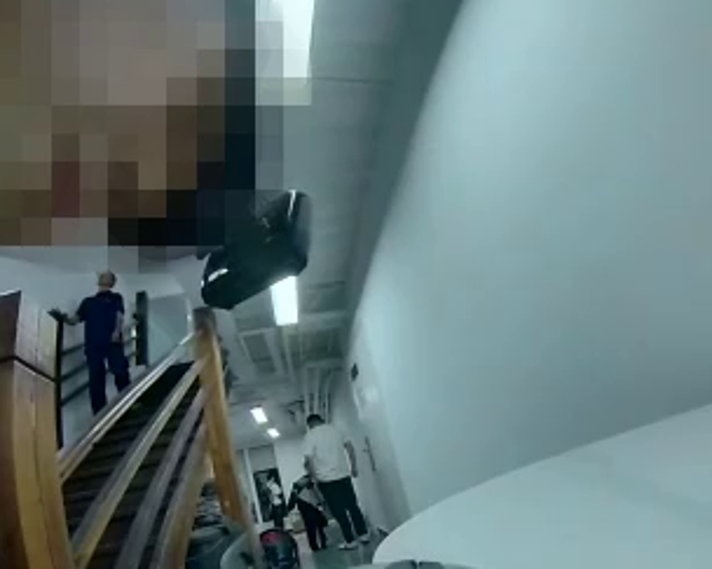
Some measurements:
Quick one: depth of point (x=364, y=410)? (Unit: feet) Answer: 10.8 ft
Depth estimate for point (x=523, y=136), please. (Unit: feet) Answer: 3.1 ft
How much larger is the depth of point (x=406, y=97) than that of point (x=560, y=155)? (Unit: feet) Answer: 3.1 ft
